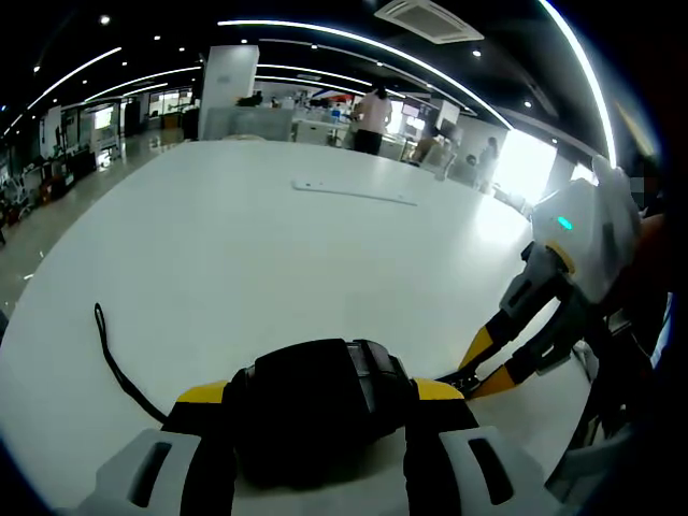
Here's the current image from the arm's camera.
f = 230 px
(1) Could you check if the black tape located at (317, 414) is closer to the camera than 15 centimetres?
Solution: yes
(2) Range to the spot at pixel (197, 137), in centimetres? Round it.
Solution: approximately 368 centimetres
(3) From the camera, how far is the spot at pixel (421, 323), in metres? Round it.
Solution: approximately 0.21 metres
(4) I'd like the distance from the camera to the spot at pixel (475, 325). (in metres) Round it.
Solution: approximately 0.23 metres
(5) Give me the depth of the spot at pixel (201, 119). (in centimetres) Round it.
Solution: approximately 368 centimetres
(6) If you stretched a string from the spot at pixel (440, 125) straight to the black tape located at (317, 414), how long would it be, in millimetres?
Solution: approximately 4871 millimetres
